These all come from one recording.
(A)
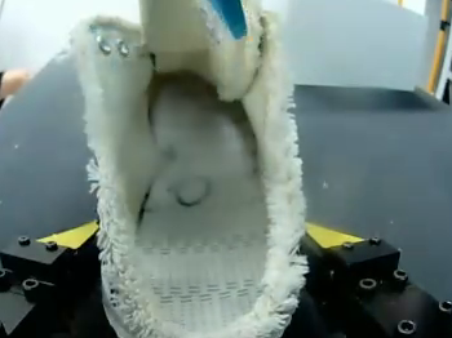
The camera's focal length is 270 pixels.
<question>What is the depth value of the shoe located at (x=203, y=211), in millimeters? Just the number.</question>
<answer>130</answer>
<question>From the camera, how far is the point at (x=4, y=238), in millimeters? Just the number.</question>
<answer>109</answer>
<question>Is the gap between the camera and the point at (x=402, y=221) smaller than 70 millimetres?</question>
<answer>no</answer>
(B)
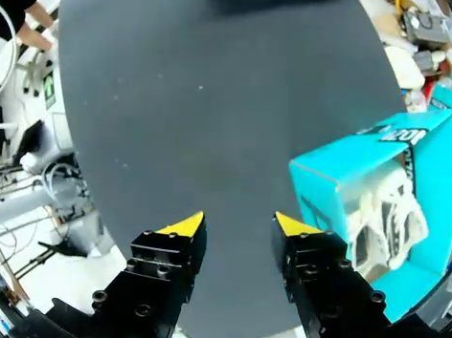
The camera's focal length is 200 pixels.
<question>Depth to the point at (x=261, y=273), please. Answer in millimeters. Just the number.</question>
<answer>351</answer>
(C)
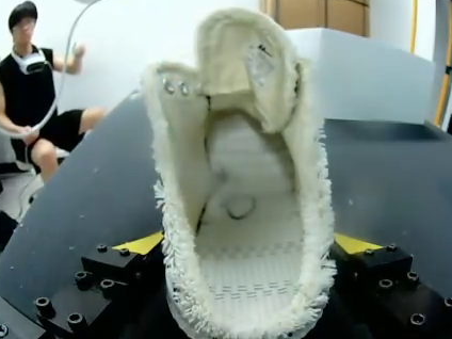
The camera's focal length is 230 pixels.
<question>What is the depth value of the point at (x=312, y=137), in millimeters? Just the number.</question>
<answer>100</answer>
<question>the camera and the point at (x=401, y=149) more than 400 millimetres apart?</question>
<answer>no</answer>
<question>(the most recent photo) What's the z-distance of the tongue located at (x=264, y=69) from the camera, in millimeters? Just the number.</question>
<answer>137</answer>
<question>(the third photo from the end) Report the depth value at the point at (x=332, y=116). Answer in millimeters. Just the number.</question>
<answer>270</answer>
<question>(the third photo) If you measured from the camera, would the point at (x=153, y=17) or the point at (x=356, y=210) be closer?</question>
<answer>point at (x=356, y=210)</answer>
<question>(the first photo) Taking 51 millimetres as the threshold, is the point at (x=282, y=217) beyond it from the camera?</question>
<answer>yes</answer>
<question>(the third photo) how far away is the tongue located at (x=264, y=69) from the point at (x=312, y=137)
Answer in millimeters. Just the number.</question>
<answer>65</answer>
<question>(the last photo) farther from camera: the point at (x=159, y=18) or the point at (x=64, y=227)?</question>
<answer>point at (x=159, y=18)</answer>
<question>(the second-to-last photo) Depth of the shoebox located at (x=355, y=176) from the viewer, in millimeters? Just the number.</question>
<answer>163</answer>
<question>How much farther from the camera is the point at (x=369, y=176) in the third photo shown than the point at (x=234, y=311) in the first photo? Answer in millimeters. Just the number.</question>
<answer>96</answer>
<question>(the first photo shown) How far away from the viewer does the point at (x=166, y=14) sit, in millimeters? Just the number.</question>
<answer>125</answer>
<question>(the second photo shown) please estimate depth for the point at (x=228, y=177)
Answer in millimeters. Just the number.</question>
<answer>322</answer>
